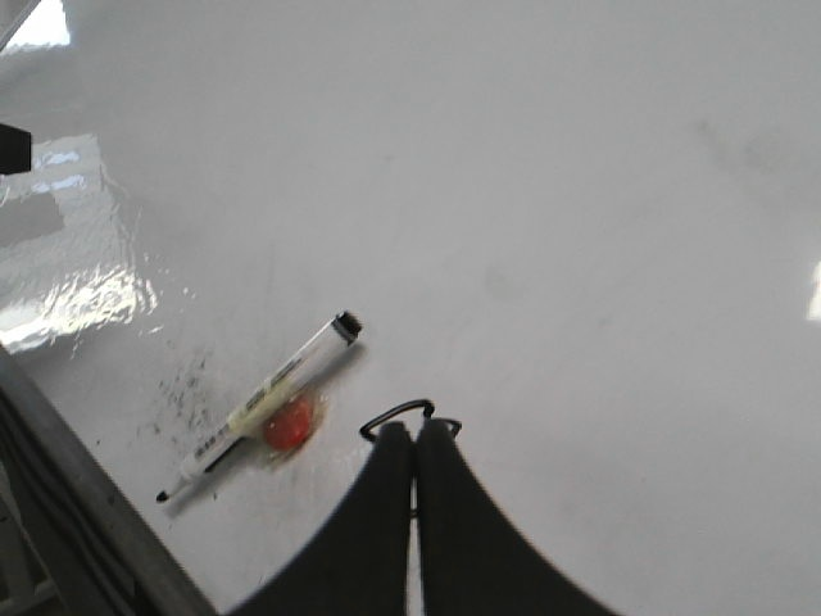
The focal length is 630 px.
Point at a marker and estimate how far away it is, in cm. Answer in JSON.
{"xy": [329, 343], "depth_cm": 30.4}
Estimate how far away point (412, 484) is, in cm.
8.8
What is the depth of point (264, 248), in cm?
38.9
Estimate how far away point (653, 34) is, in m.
0.314
